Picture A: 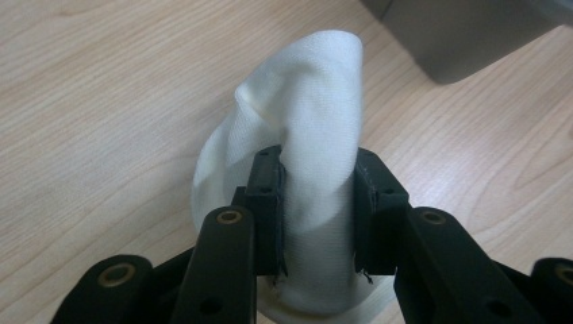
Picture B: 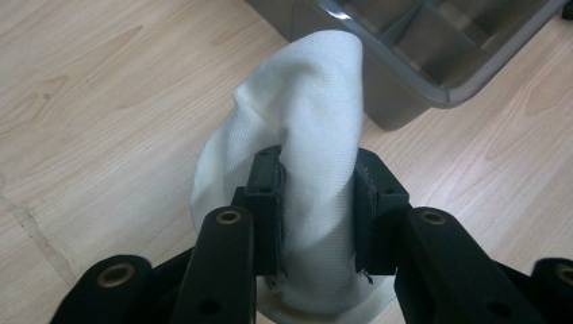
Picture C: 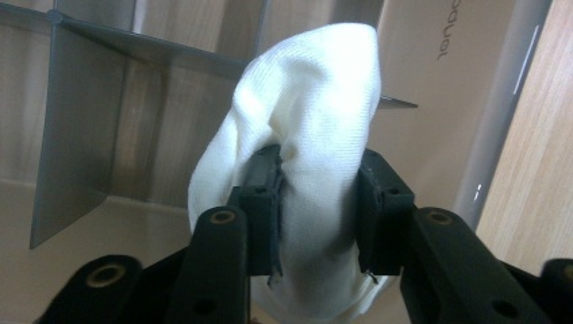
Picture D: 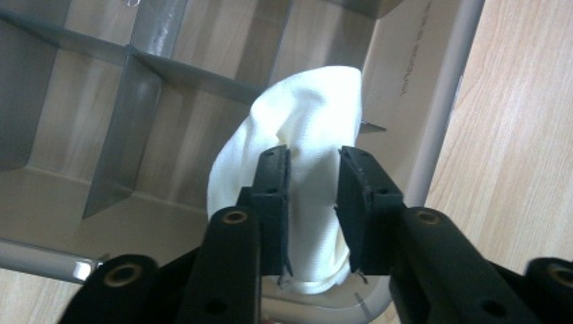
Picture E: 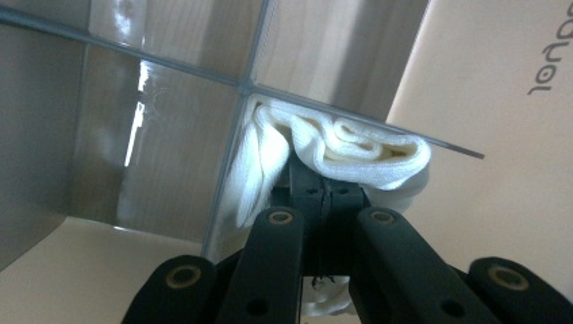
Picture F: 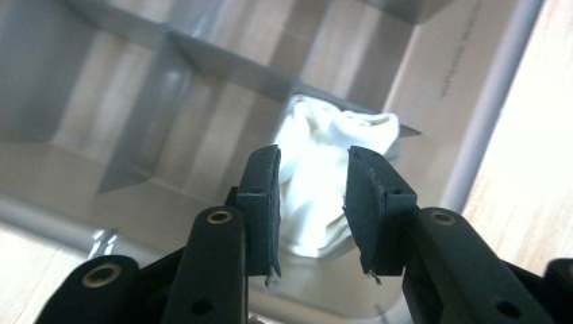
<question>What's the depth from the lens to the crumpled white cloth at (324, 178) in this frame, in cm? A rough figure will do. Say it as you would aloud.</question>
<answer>fourteen centimetres</answer>
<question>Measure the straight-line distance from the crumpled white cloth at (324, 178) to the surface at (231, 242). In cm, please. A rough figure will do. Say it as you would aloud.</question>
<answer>eight centimetres</answer>
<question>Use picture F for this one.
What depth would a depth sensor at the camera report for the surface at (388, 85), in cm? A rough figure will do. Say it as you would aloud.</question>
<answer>eighteen centimetres</answer>
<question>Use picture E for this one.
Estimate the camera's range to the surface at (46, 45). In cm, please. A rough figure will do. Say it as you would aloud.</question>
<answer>eight centimetres</answer>
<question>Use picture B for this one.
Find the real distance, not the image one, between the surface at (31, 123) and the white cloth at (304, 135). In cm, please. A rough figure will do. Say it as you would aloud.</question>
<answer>twenty-five centimetres</answer>
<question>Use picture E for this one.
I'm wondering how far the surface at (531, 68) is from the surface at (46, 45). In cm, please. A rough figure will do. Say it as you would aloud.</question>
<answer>twelve centimetres</answer>
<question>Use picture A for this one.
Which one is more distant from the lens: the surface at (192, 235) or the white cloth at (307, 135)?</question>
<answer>the surface at (192, 235)</answer>
